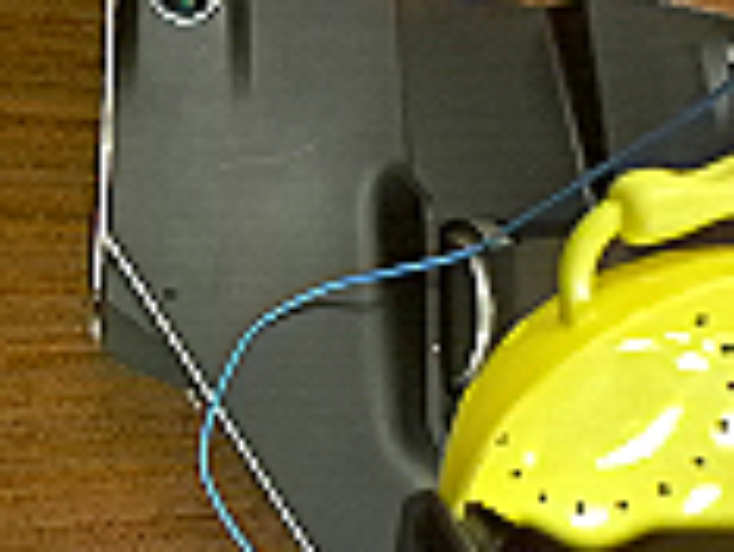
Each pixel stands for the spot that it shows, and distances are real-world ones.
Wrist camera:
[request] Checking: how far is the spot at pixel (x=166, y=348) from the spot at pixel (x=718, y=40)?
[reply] 60.5 centimeters
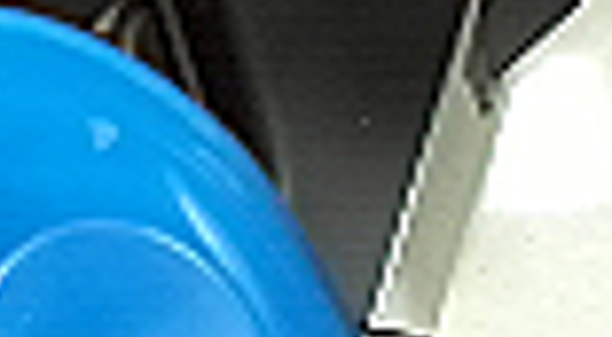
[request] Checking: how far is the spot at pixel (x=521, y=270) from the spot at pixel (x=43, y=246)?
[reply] 64.4 centimeters
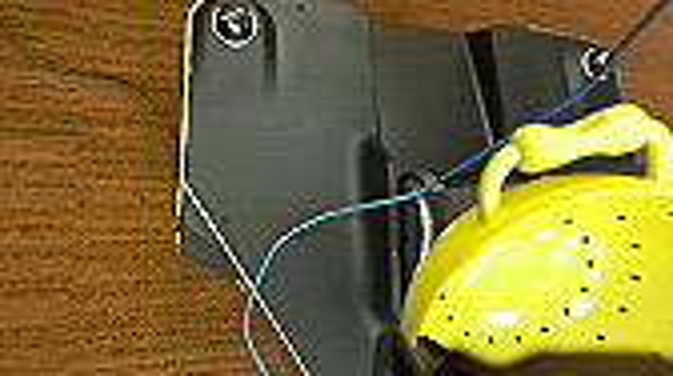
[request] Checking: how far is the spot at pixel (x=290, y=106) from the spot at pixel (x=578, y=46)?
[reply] 48.3 centimeters
